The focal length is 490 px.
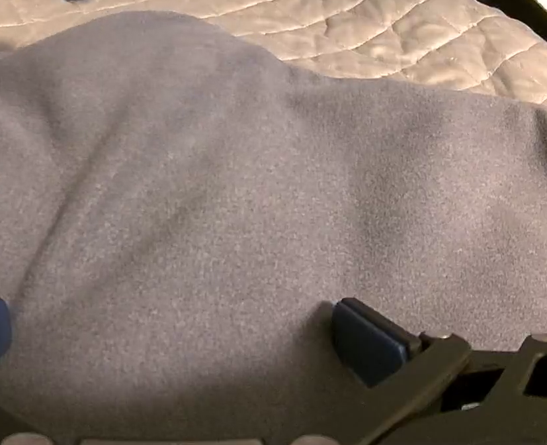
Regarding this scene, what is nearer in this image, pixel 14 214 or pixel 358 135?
pixel 14 214

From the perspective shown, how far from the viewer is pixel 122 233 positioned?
149mm

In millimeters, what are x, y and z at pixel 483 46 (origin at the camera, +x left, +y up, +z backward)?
(-174, 133, -350)

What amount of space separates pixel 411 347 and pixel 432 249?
0.08 m

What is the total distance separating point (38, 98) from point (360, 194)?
0.13 metres

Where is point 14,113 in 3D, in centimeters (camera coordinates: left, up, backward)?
(9.9, 4.2, -16.9)

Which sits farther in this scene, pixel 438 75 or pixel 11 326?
pixel 438 75

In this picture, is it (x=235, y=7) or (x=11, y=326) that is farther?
(x=235, y=7)

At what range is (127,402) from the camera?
0.365ft

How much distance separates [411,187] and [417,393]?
4.67 inches

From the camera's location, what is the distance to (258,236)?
15.9 centimetres

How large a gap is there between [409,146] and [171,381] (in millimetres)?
131

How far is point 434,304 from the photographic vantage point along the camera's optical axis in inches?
6.25

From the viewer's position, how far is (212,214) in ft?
0.52

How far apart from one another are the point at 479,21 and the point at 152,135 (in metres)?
0.34

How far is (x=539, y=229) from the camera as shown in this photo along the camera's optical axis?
186 millimetres

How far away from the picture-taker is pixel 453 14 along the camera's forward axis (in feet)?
1.22

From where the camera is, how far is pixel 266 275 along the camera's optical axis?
5.96 inches

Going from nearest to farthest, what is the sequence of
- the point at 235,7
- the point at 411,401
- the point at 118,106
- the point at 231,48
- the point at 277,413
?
the point at 411,401, the point at 277,413, the point at 118,106, the point at 231,48, the point at 235,7

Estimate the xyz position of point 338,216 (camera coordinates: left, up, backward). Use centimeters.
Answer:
(-2.3, 0.2, -17.2)

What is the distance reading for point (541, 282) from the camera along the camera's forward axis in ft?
0.56

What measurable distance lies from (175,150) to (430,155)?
102 millimetres

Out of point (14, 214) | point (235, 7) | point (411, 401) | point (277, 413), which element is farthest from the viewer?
point (235, 7)
